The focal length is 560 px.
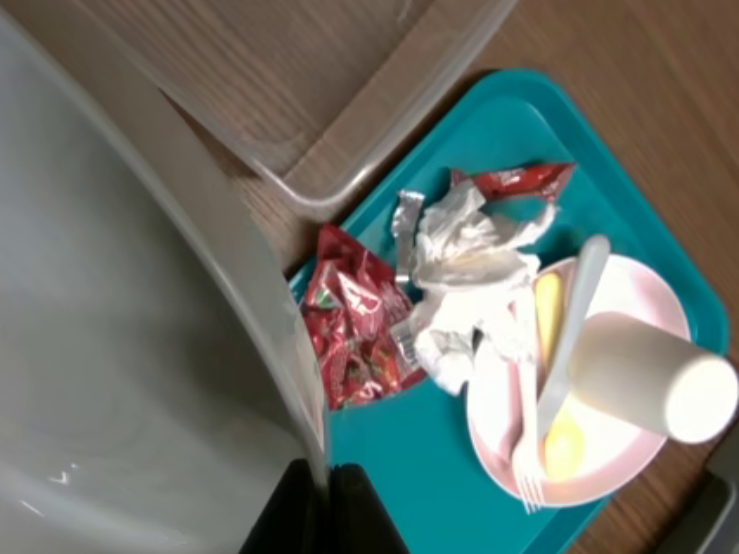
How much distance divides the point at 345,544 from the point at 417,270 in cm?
28.3

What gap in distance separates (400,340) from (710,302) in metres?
0.26

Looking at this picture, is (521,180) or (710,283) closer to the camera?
(521,180)

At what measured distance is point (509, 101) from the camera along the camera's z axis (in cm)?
37.6

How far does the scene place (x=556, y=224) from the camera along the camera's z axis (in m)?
0.40

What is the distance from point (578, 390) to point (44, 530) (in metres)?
0.35

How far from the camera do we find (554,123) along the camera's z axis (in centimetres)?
38.6

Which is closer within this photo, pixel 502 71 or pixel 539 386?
pixel 502 71

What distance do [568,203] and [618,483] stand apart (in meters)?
0.21

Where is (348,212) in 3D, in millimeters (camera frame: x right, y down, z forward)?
(-14, -40, 354)

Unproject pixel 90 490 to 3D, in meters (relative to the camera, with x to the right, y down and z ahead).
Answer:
(-0.072, 0.056, 0.139)

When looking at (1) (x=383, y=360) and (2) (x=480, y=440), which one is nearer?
(1) (x=383, y=360)

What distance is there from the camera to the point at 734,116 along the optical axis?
0.45 meters

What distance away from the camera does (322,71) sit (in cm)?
33.6

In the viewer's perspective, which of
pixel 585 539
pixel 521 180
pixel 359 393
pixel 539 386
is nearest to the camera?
pixel 359 393

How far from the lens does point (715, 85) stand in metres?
0.43

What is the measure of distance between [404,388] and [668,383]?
0.16 m

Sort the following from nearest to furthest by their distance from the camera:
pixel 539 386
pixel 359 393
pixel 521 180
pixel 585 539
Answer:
pixel 359 393 → pixel 521 180 → pixel 539 386 → pixel 585 539

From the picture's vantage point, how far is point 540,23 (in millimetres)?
380

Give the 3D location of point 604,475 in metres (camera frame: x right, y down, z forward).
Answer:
(0.177, 0.150, 0.435)

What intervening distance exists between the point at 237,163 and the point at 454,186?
0.13 metres

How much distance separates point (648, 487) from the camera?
477 mm

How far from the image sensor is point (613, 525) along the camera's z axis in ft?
1.54
